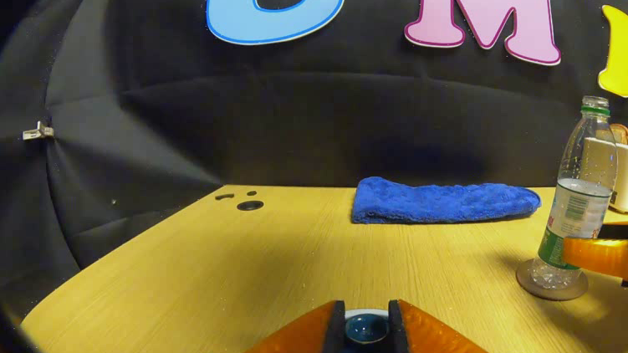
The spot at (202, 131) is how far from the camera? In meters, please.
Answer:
0.558 meters
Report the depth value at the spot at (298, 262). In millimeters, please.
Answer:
312 millimeters
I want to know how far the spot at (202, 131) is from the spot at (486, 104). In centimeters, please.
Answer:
59.3 centimeters
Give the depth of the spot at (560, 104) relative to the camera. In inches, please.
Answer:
13.6 inches
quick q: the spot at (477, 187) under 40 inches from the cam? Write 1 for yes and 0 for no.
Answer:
1
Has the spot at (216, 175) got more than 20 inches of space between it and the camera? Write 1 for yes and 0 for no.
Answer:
1
